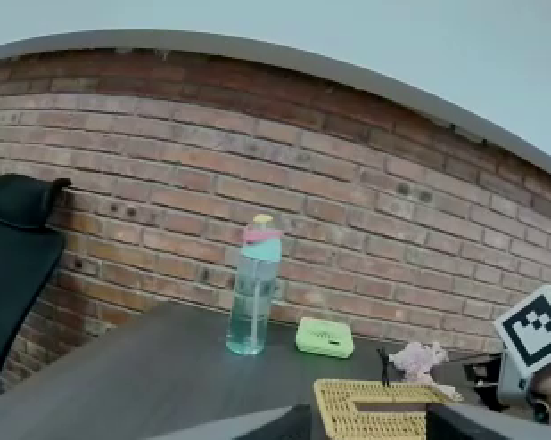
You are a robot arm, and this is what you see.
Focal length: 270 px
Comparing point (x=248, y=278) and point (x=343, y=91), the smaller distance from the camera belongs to point (x=248, y=278).
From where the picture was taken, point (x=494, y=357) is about 18.2 centimetres away.
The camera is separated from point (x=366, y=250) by 70.9 centimetres.
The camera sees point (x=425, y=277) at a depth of 68.0 centimetres.
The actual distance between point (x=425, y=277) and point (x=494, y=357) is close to 54.3 centimetres.
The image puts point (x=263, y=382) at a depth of 42.2 centimetres.
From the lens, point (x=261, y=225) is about 52.6 centimetres away.
